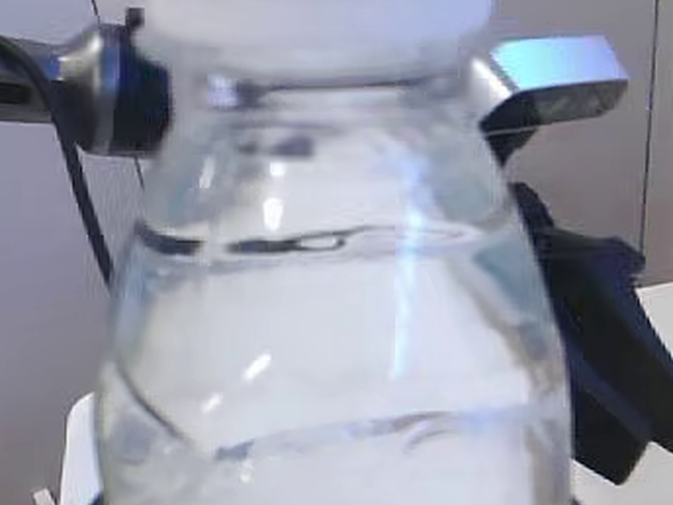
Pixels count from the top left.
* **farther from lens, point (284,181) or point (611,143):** Point (611,143).
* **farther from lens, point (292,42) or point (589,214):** Point (589,214).
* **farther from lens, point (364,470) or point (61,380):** Point (61,380).
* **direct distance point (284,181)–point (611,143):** 125 cm.
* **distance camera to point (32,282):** 130 cm.
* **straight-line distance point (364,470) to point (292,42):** 3 cm.
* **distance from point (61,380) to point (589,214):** 78 cm.
